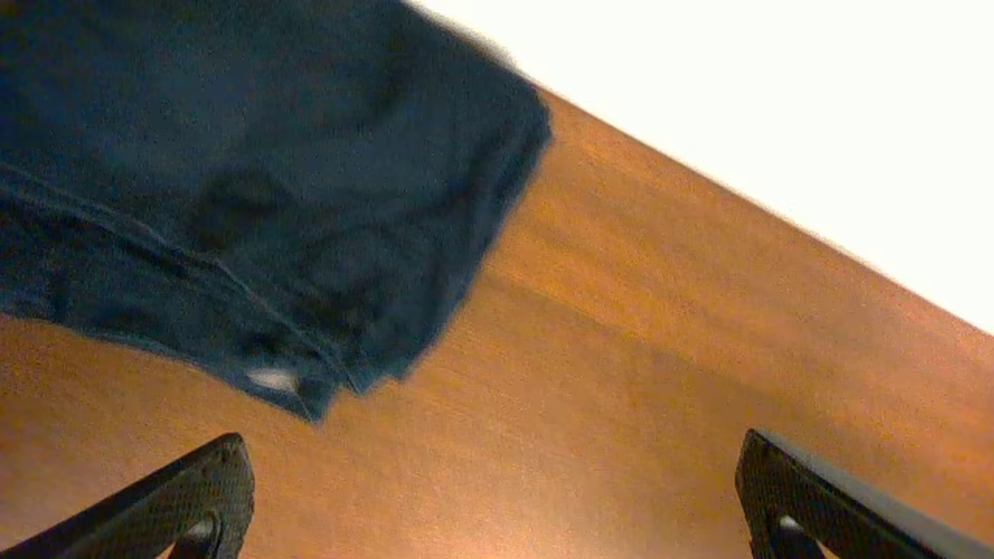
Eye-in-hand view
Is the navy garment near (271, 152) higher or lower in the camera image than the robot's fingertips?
Higher

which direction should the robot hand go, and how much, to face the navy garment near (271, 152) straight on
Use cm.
Left by 13 cm / up by 1 cm

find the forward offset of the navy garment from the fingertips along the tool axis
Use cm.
Around 23 cm

